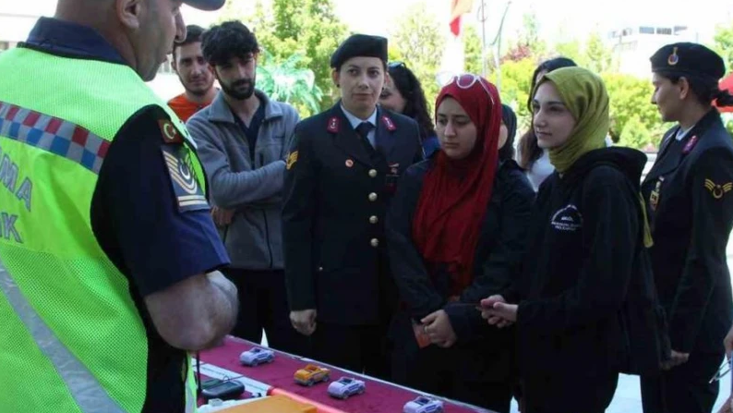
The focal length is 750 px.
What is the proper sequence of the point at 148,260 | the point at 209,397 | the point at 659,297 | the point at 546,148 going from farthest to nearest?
the point at 659,297, the point at 546,148, the point at 209,397, the point at 148,260

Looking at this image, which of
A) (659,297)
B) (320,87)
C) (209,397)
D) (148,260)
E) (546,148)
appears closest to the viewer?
(148,260)

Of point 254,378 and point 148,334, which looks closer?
point 148,334

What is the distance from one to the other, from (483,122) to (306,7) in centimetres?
2191

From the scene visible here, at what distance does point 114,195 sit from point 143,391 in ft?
0.90

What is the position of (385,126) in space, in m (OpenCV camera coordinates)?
(0.07, -0.30, 2.79)

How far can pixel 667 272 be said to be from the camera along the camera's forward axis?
8.68 feet

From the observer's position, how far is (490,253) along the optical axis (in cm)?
229

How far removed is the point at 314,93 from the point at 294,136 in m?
20.1

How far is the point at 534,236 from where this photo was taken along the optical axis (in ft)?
7.12

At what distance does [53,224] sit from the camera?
104cm

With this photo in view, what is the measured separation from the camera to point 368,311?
104 inches

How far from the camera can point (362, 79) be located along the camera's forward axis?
2.75 m

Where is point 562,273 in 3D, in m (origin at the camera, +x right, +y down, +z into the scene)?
(0.54, 0.19, 2.05)

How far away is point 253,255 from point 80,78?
1.95 metres

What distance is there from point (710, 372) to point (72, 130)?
244cm

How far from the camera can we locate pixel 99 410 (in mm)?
1039

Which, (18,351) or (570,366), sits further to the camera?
(570,366)

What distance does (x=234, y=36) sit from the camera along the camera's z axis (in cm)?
304

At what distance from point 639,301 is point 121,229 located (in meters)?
1.51

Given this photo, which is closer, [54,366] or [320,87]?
[54,366]

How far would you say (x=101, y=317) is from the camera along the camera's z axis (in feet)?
3.42

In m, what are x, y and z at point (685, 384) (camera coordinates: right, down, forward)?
(1.16, 0.65, 2.68)
